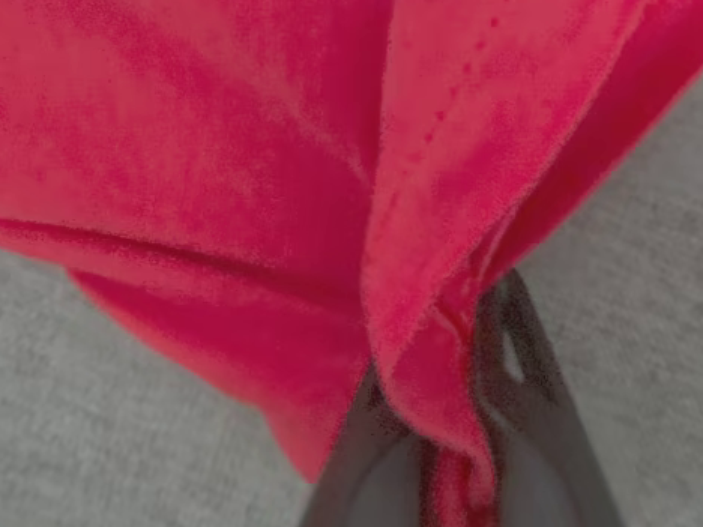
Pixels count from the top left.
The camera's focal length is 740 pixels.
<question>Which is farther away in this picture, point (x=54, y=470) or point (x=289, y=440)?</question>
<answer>Point (x=54, y=470).</answer>
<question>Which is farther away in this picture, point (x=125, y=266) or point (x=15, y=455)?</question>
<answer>Point (x=15, y=455).</answer>
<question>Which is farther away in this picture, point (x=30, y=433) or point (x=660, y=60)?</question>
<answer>Point (x=30, y=433).</answer>
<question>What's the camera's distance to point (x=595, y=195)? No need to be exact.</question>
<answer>10 cm.</answer>
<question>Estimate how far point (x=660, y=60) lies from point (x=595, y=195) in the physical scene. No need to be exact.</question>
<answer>2 cm.</answer>
